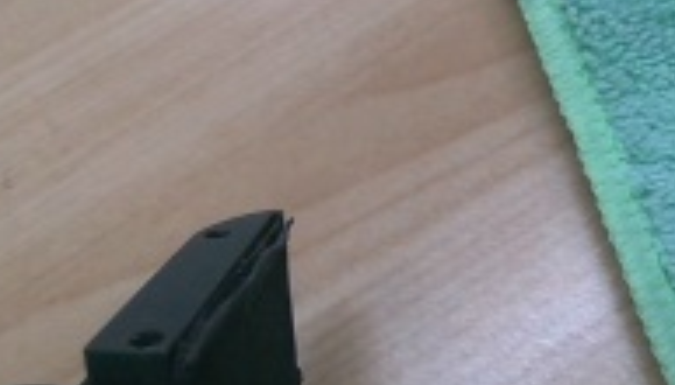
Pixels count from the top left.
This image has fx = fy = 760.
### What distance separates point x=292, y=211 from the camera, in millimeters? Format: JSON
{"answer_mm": 127}

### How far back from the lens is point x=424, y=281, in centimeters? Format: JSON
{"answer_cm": 11.6}

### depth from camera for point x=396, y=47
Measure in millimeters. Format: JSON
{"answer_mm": 138}

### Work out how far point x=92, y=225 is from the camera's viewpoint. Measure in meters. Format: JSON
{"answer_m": 0.136}

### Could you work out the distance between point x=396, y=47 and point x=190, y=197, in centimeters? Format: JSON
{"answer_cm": 4.4}

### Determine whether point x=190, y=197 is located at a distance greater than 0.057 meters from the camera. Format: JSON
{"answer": true}

